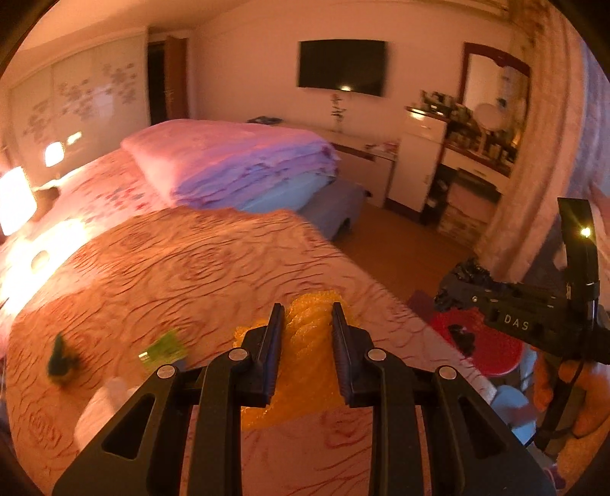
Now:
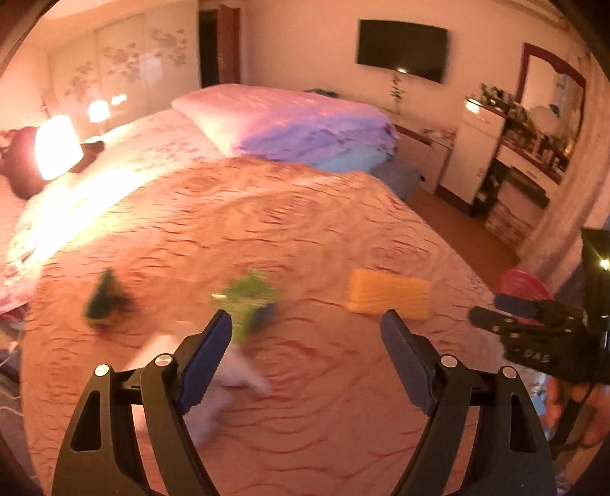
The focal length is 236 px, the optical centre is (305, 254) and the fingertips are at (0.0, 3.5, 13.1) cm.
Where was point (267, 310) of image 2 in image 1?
[180, 364]
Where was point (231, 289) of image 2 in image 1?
[152, 347]
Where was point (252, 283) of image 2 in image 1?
[168, 341]
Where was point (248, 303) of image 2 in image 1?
[164, 359]
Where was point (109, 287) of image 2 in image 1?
[62, 349]
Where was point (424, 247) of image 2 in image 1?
[339, 283]
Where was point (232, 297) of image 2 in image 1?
[152, 354]
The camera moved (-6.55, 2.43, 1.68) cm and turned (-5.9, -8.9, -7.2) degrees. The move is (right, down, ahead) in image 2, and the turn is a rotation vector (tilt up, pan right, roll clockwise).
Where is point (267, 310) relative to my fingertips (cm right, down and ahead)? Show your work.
Same point in image 1: (180, 364)
Lens distortion: too large to triangulate
Estimated depth ≈ 18.0 cm
Right of the camera ≈ -3.0 cm
Down from the camera ≈ 4.4 cm
From the fingertips = (right, down, depth) - fingertips = (-3.0, 4.4, 18.0) - (0.0, 3.5, 13.1) = (-3.0, 0.9, 4.9) cm
Would the fingertips close on that exact spot? no
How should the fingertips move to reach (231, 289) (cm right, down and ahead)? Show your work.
Same point in image 1: (152, 347)
Lens distortion: too large to triangulate
Estimated depth ≈ 19.2 cm
Right of the camera ≈ -6.3 cm
Down from the camera ≈ 3.0 cm
From the fingertips = (right, down, depth) - fingertips = (-6.3, 3.0, 19.2) - (0.0, 3.5, 13.1) = (-6.3, -0.5, 6.1) cm
Would the fingertips close on that exact spot? no
